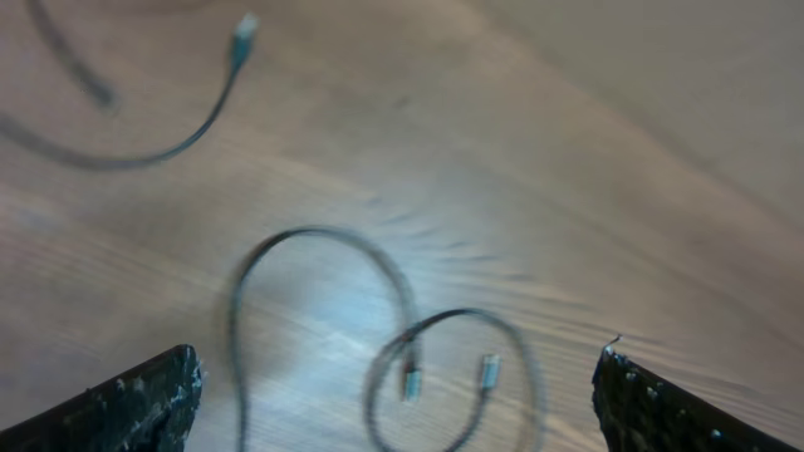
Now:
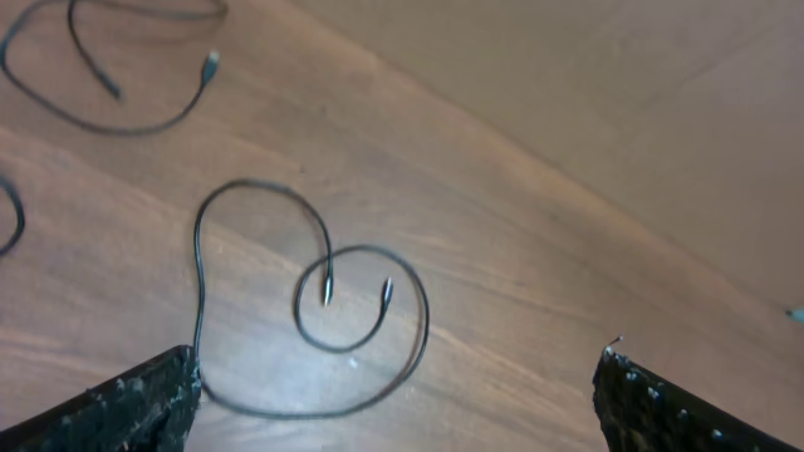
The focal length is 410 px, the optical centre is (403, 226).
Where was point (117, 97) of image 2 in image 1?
[108, 105]
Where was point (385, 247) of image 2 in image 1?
[484, 309]
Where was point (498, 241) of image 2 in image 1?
[628, 284]
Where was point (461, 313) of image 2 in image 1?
[579, 392]
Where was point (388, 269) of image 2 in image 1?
[488, 339]
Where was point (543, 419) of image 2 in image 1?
out of view
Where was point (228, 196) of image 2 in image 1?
[274, 252]
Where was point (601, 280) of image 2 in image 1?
[751, 327]
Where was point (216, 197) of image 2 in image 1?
[260, 256]
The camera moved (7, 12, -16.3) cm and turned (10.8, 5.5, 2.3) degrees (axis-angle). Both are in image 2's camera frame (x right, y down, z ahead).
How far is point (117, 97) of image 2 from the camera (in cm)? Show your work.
Match in image 1: (108, 105)
Lens distortion: small
With the camera's turn undone = (108, 105) rotated by (-10.8, -5.5, -2.3) degrees = (53, 193)
Disparity in y = 193 - 97 = 96 px
Pixels from centre = 193 - 226 = -33 px
Depth = (focal length * move down - pixels from centre * move ahead) / disparity = (410 * 12 - (-33) * (-16.3)) / 96 = (4920 - 537.9) / 96 = 4382.1 / 96 = 45.6 cm
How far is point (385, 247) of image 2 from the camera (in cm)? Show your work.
Match in image 1: (484, 309)
Lens distortion: small
With the camera's turn undone = (484, 309) rotated by (-10.8, -5.5, -2.3) degrees = (452, 389)
Disparity in y = 389 - 247 = 142 px
Pixels from centre = 389 - 226 = 163 px
Depth = (focal length * move down - pixels from centre * move ahead) / disparity = (410 * 12 - 163 * (-16.3)) / 142 = (4920 - (-2656.9)) / 142 = 7576.9 / 142 = 53.4 cm
